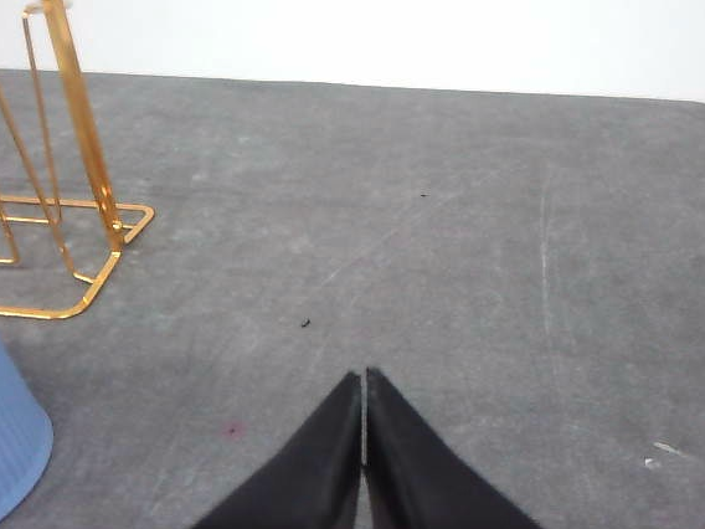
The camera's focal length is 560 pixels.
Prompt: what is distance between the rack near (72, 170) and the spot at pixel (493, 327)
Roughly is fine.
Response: 36 cm

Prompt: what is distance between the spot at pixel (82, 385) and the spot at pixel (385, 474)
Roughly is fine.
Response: 23 cm

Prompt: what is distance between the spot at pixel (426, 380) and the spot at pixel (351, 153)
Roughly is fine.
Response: 28 cm

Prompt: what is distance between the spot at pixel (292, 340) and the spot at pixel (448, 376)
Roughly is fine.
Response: 8 cm

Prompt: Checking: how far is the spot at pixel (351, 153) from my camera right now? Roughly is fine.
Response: 51 cm

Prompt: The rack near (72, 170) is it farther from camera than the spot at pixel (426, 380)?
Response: yep

